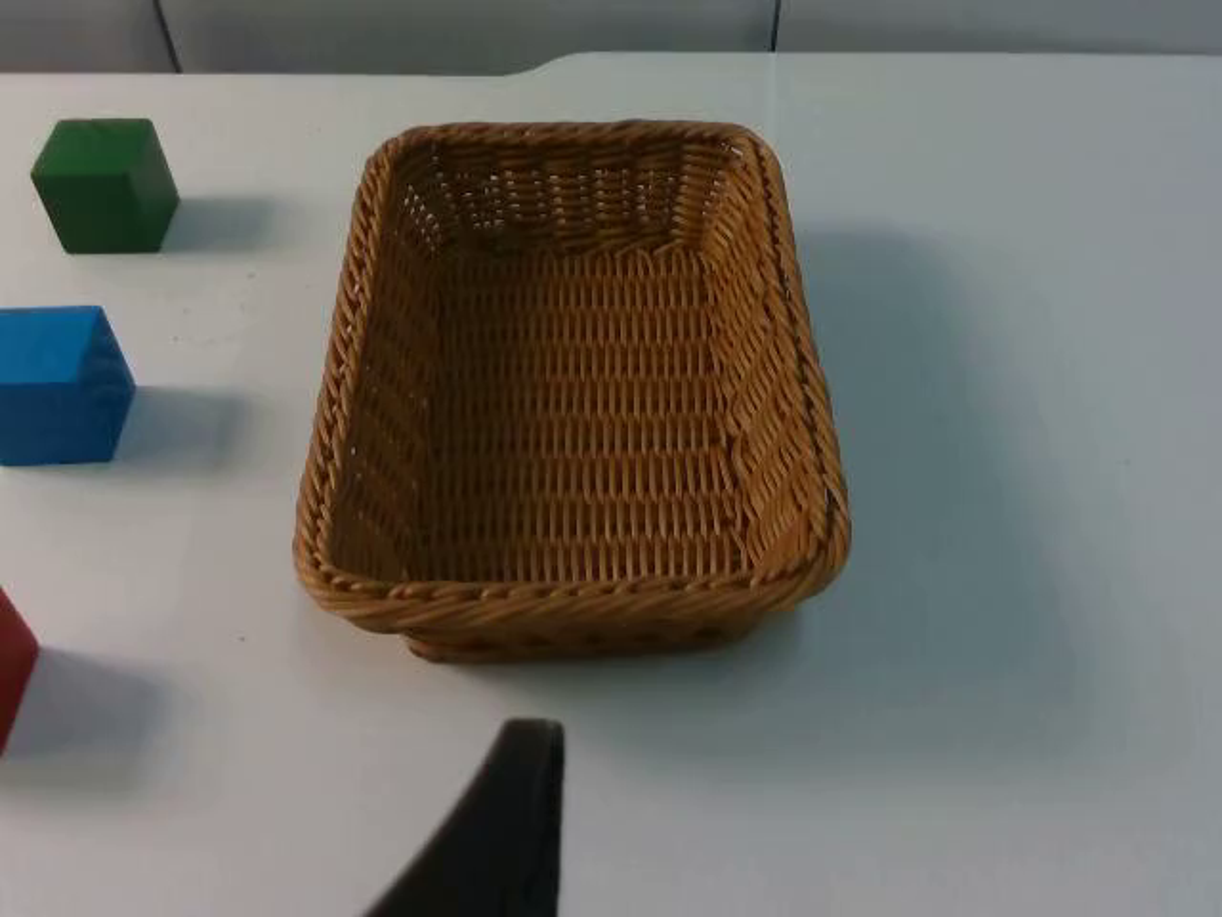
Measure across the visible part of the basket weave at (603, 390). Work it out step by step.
Actual size ≈ 19.6 cm
Edge pixels: (321, 394), (823, 388)
Apparent size = √((823 - 321)² + (394 - 388)²) = 502 px
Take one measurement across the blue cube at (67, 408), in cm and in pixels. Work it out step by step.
Actual size ≈ 6.8 cm
Edge pixels: (67, 308), (67, 463)
Apparent size = 463 - 308 = 155 px
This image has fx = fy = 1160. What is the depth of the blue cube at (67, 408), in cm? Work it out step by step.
Depth = focal length · actual size / apparent size = 1160 · 6.8 / 155 = 50.9 cm
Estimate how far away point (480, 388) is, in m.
0.545
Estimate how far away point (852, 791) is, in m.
0.416
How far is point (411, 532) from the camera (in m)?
0.484
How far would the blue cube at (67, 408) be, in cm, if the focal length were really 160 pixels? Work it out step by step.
Depth = focal length · actual size / apparent size = 160 · 6.8 / 155 = 7.0 cm
